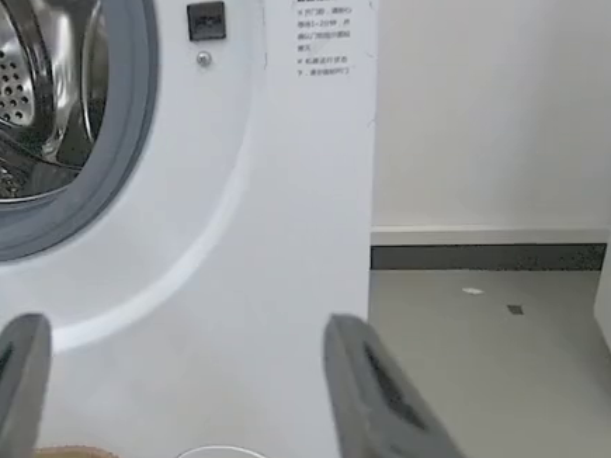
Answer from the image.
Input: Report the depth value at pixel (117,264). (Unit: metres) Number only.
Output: 0.498
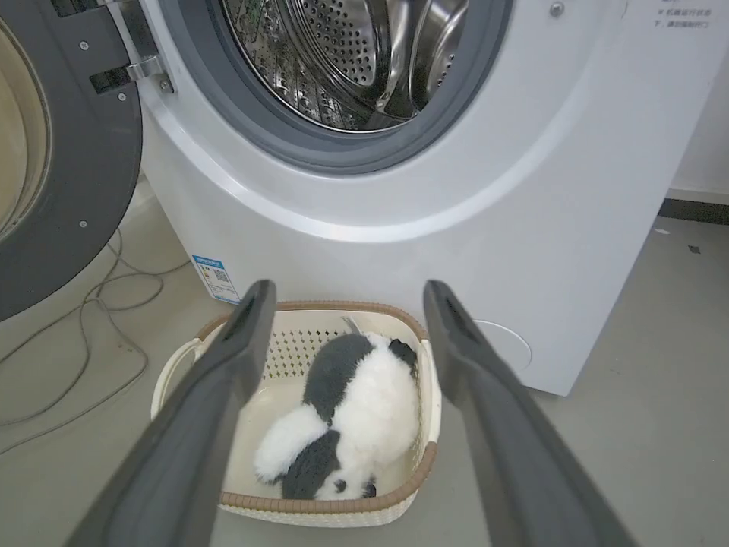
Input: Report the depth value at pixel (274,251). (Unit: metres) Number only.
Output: 0.524
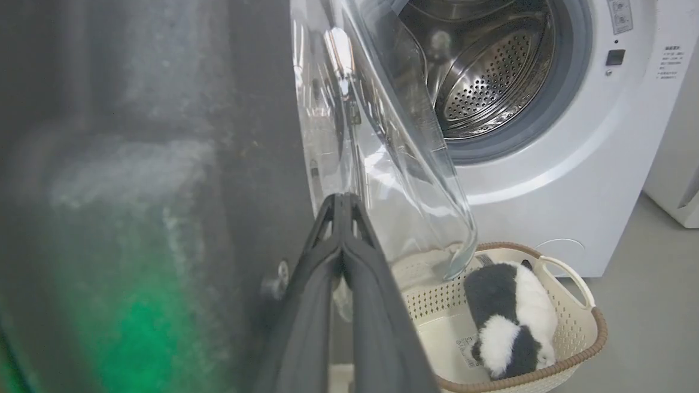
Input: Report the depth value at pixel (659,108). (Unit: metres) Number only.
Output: 0.413
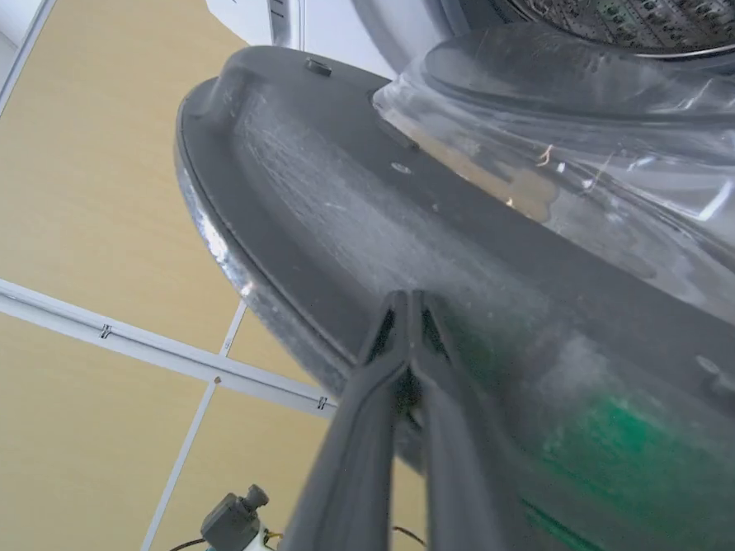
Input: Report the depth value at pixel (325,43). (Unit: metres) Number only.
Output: 0.446
